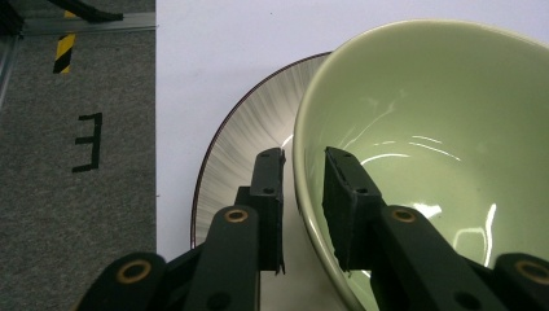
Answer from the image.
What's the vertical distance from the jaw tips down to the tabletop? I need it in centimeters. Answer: 3.2cm
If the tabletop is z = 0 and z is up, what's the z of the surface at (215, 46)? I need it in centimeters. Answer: 0.0cm
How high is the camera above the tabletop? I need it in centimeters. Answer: 13.5cm
